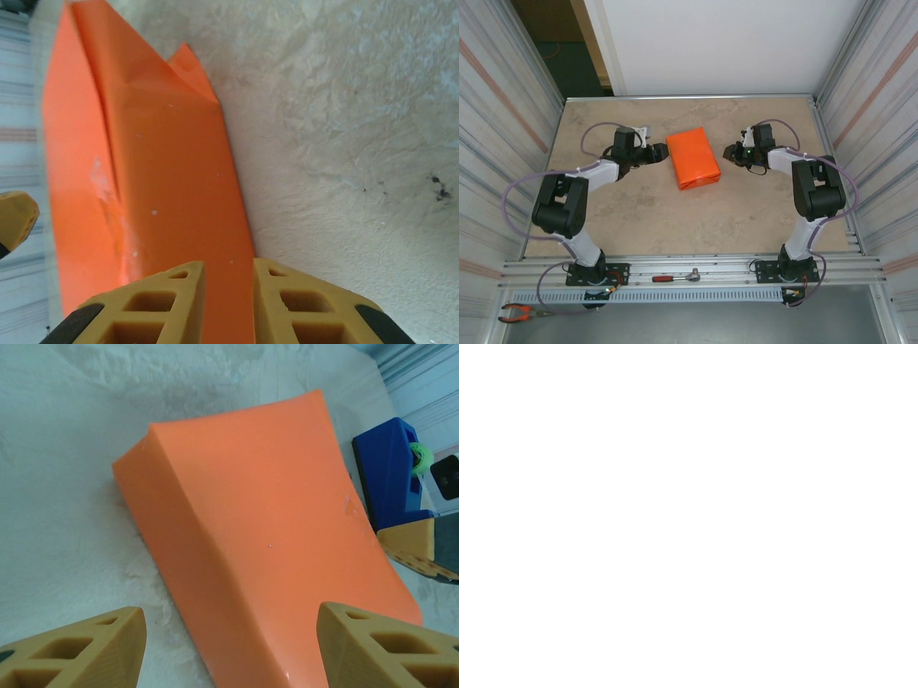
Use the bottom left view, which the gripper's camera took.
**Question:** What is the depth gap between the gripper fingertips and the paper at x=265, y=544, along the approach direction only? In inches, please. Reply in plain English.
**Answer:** Depth-wise, along the approach, the paper at x=265, y=544 lies in front of the fingers by 2.2 inches.

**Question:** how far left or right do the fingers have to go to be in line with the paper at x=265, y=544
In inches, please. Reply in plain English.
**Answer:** The lateral move that lines the hand up with the paper at x=265, y=544 is 0.8 inches right.

